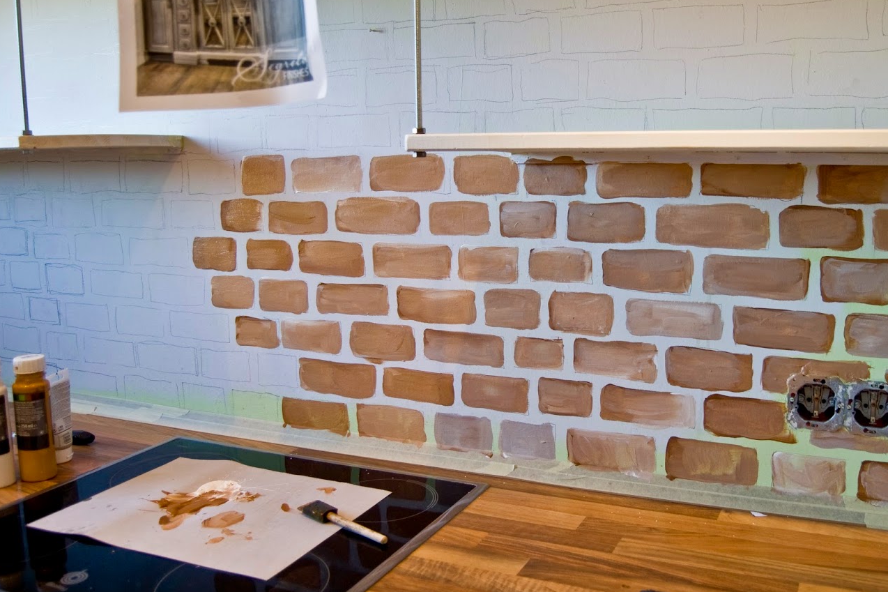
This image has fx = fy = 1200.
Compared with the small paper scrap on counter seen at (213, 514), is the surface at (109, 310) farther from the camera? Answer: Yes.
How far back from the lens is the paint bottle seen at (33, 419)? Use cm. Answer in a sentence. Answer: Seen from the camera, the paint bottle seen at (33, 419) lies at a depth of 134.5 cm.
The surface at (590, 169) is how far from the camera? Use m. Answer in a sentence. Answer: Relative to the camera, the surface at (590, 169) sits at a depth of 1.342 m.
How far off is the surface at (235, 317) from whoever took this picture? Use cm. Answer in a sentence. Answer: The surface at (235, 317) lies at roughly 157.1 cm from the camera.
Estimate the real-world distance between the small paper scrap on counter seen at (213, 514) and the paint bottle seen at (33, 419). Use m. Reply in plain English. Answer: Straight-line distance, the small paper scrap on counter seen at (213, 514) to the paint bottle seen at (33, 419): 0.262 m.
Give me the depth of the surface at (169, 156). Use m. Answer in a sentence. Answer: Along the camera's viewing axis, the surface at (169, 156) is 1.581 m out.
